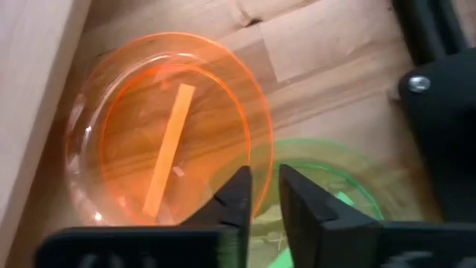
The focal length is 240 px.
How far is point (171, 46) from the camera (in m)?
0.184
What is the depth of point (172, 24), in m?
0.184
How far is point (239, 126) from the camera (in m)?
0.180
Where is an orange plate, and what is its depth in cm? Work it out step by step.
Pixel: (134, 134)
Edge pixels: (67, 130), (272, 127)
Size in the image = √((272 − 67)² + (130 − 127)²) = 205 px
Actual size ≈ 16.6 cm
Distance = focal length × actual size / size in the image = 240 × 16.6 / 205 = 19.4 cm
